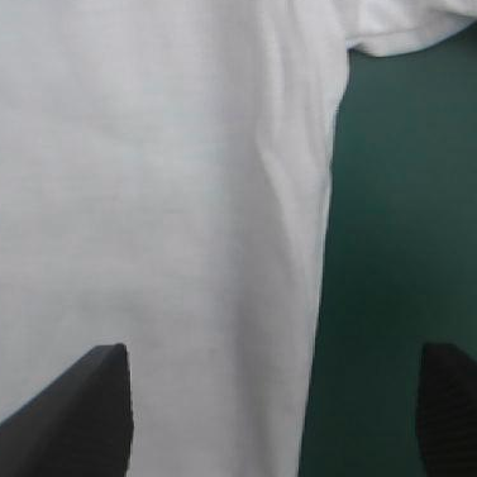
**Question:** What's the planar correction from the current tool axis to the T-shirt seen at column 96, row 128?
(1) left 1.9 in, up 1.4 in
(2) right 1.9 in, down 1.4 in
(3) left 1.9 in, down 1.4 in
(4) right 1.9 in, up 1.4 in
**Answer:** (1) left 1.9 in, up 1.4 in

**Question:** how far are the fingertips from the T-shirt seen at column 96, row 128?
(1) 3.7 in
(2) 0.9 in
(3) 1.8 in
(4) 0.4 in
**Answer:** (1) 3.7 in

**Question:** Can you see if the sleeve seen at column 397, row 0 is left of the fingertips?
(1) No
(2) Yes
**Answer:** (1) No

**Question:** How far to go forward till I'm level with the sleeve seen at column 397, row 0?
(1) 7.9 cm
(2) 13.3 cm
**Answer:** (1) 7.9 cm

